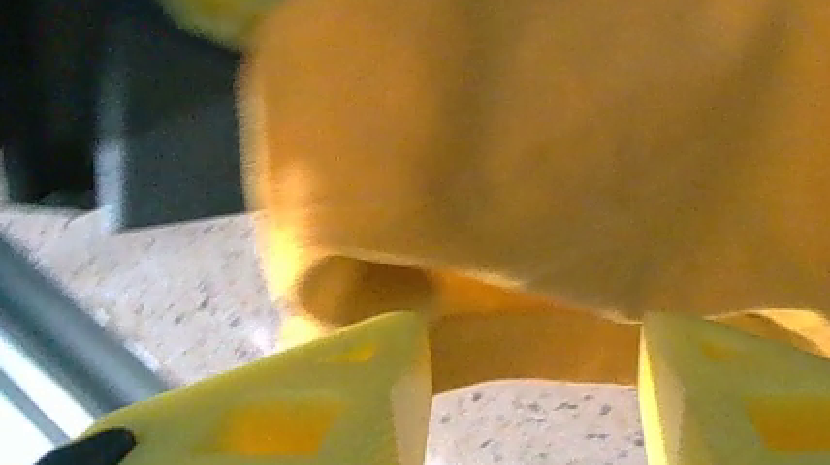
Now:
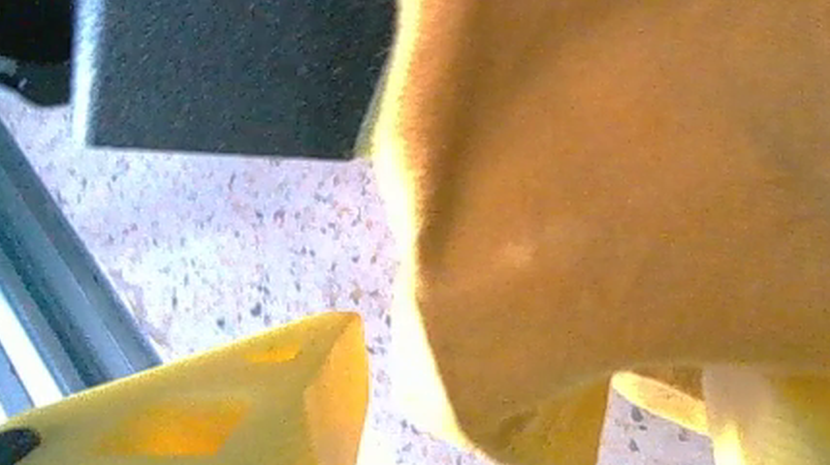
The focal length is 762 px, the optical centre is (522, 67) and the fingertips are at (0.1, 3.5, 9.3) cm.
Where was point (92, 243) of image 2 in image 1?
[62, 278]
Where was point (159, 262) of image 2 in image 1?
[120, 283]
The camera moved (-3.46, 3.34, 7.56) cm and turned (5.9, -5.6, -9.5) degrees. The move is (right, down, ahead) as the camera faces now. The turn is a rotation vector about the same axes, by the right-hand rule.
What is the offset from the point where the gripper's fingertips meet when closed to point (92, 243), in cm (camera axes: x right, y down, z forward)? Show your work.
Same point in image 1: (62, 278)
Lens distortion: small
Without the rotation = (62, 278) rotated by (-5.9, 5.6, 9.5) degrees = (113, 279)
Parallax in y = 279 − 243 = 36 px
Pixels from centre = 279 − 67 = 212 px
Depth = (focal length × move down − pixels from centre × move ahead) / parallax = (762 × 3.34 − 212 × 7.56) / 36 = (2545.08 − 1602.72) / 36 = 942.36 / 36 = 26.2 cm
Right of the camera ≈ -15.0 cm
Down from the camera ≈ 6.2 cm
From the fingertips = (right, down, depth) − fingertips = (-15.0, 6.2, 26.2) − (0.1, 3.5, 9.3) = (-15.1, 2.7, 16.9) cm
Would closing now pinch that exact spot? no
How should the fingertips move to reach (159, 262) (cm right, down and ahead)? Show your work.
Same point in image 1: (120, 283)
Lens distortion: small
Without the rotation = (120, 283) rotated by (-5.9, 5.6, 9.5) degrees = (165, 294)
Parallax in y = 294 − 262 = 32 px
Pixels from centre = 294 − 67 = 227 px
Depth = (focal length × move down − pixels from centre × move ahead) / parallax = (762 × 3.34 − 227 × 7.56) / 32 = (2545.08 − 1716.12) / 32 = 828.96 / 32 = 25.9 cm
Right of the camera ≈ -12.5 cm
Down from the camera ≈ 6.7 cm
From the fingertips = (right, down, depth) − fingertips = (-12.5, 6.7, 25.9) − (0.1, 3.5, 9.3) = (-12.6, 3.2, 16.6) cm
Would closing now pinch that exact spot? no
